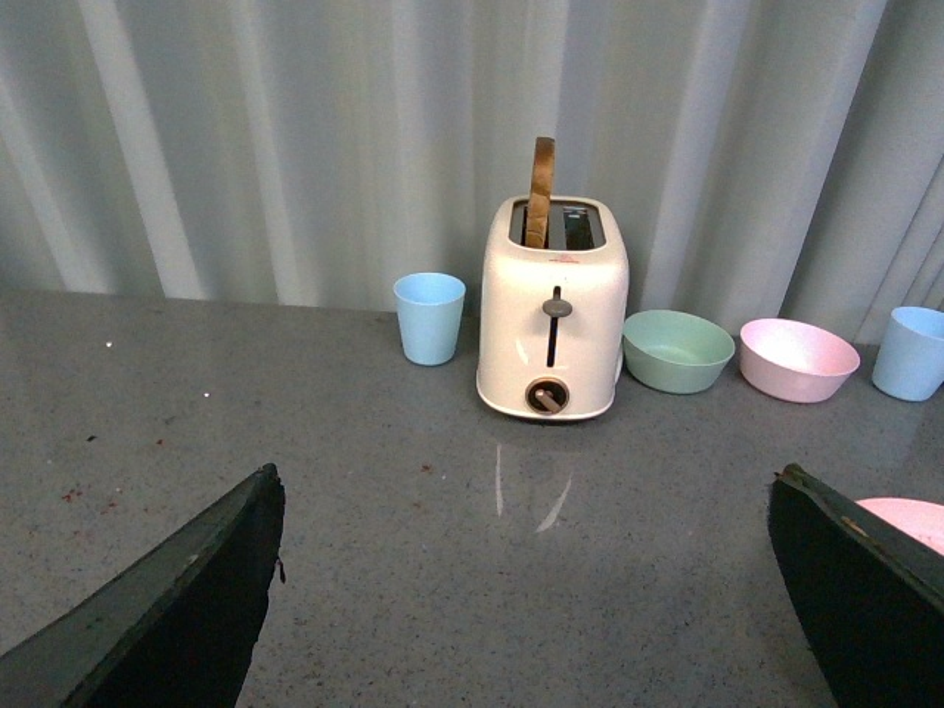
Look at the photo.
the toaster width, estimated:
126 mm
depth at the toaster:
490 mm
